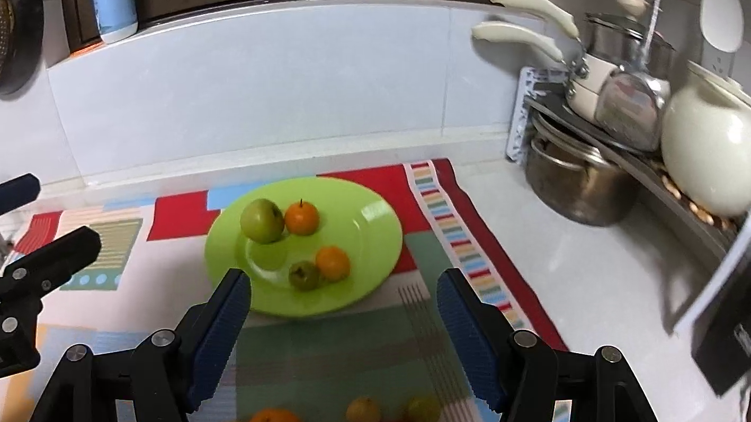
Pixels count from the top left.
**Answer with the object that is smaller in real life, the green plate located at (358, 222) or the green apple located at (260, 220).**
The green apple

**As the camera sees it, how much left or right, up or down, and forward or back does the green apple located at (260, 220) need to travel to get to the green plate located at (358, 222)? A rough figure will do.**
Right by 11 cm; down by 1 cm; forward by 4 cm

